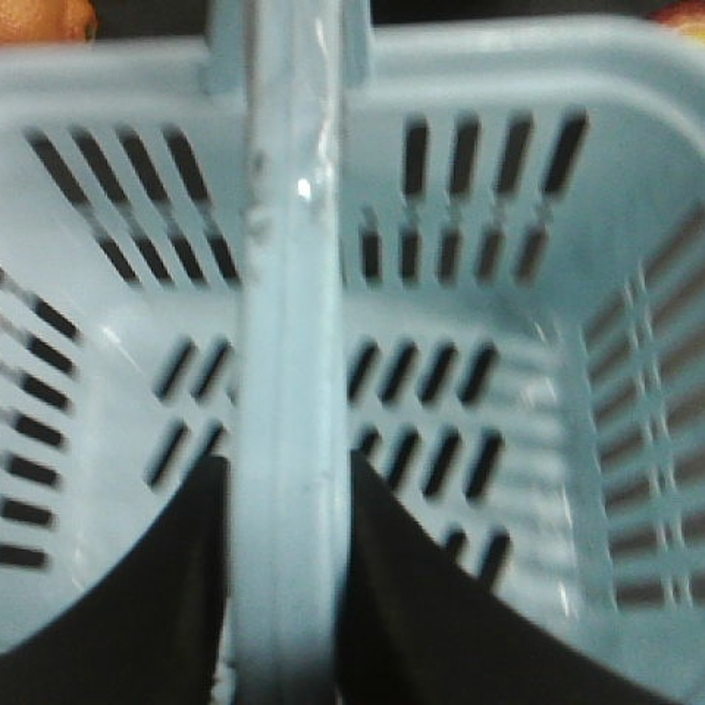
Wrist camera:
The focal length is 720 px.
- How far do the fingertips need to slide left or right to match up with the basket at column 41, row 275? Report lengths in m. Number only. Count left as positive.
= +0.090
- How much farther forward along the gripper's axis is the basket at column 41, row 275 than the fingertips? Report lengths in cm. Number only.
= 17.4
